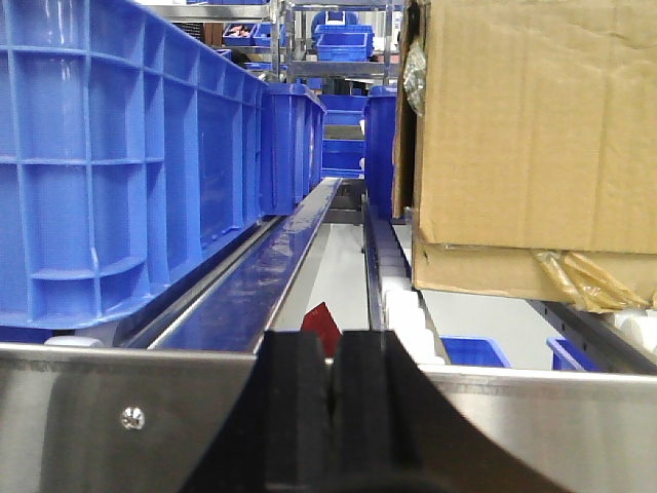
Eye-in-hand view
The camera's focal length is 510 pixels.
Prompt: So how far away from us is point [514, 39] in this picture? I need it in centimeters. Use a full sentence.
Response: Seen from the camera, point [514, 39] lies at a depth of 31 centimeters.

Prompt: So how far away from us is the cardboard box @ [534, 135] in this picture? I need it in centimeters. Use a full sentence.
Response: Seen from the camera, the cardboard box @ [534, 135] lies at a depth of 31 centimeters.

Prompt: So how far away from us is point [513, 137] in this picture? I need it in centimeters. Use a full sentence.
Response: Seen from the camera, point [513, 137] lies at a depth of 32 centimeters.

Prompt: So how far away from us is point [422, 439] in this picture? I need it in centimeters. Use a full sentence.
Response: Seen from the camera, point [422, 439] lies at a depth of 7 centimeters.

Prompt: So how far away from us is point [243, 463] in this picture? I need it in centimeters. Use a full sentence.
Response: Seen from the camera, point [243, 463] lies at a depth of 7 centimeters.

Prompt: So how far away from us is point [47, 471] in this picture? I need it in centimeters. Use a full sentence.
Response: Seen from the camera, point [47, 471] lies at a depth of 18 centimeters.

